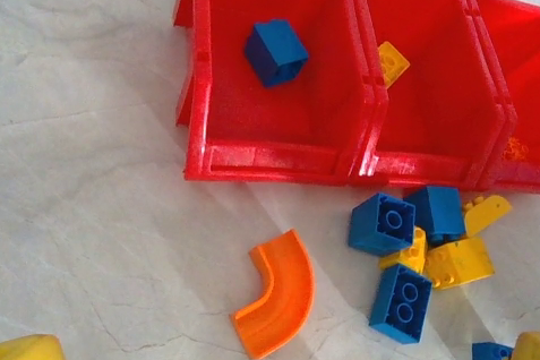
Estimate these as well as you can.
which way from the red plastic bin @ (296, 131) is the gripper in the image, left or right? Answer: Left
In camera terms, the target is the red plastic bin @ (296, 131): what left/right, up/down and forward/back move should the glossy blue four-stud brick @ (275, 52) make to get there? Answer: Right 1.6 cm / down 5.8 cm / forward 1.9 cm
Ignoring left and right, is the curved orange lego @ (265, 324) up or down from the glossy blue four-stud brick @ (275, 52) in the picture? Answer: Down
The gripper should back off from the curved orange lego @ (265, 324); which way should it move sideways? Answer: Right
